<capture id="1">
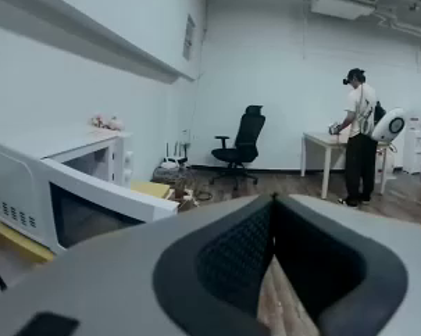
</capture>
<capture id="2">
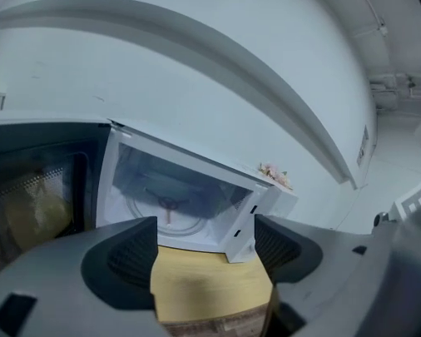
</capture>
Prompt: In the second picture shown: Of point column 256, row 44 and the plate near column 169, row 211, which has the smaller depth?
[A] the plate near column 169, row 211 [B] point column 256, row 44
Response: [A] the plate near column 169, row 211

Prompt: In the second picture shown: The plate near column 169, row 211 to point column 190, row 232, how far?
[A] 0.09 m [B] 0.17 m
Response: [A] 0.09 m

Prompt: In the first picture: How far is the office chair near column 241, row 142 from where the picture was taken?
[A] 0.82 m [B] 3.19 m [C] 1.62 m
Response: [B] 3.19 m

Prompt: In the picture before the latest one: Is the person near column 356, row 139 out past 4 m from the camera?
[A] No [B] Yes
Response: [A] No

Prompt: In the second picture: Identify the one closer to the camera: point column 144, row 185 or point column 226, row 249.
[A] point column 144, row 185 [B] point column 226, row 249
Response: [B] point column 226, row 249

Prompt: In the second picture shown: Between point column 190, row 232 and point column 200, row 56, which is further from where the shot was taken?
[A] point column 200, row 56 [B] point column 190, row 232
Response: [A] point column 200, row 56

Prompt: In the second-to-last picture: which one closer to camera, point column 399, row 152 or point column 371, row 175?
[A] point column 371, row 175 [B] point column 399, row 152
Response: [A] point column 371, row 175

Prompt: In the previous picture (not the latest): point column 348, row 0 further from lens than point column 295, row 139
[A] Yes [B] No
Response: [B] No

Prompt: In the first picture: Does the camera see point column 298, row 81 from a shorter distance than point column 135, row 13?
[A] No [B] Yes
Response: [A] No

